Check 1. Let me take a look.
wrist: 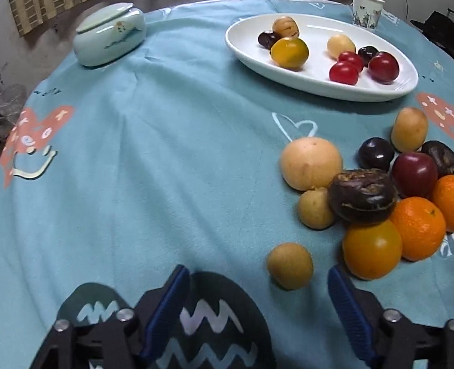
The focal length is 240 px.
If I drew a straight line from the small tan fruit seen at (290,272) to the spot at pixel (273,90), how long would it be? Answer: 18 cm
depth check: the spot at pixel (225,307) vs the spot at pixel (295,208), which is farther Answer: The spot at pixel (295,208)
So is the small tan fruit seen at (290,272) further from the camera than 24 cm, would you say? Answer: Nope
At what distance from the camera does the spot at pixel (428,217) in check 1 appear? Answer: 11 cm
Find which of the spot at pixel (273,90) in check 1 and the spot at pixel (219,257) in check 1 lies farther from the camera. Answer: The spot at pixel (273,90) in check 1
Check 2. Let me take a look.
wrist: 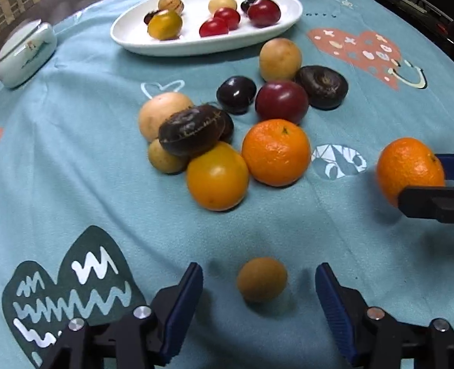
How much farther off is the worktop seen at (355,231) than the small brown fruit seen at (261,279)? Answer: 3 cm
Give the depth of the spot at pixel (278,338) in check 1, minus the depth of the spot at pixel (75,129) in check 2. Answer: -9 cm
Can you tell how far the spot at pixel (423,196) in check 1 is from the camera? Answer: 13 cm
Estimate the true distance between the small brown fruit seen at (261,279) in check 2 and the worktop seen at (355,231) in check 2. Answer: 7 cm
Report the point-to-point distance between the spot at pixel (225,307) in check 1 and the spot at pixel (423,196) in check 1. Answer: 16 cm
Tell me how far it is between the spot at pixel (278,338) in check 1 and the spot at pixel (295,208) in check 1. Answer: 9 cm
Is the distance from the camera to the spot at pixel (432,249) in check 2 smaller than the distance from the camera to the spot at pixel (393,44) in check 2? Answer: Yep
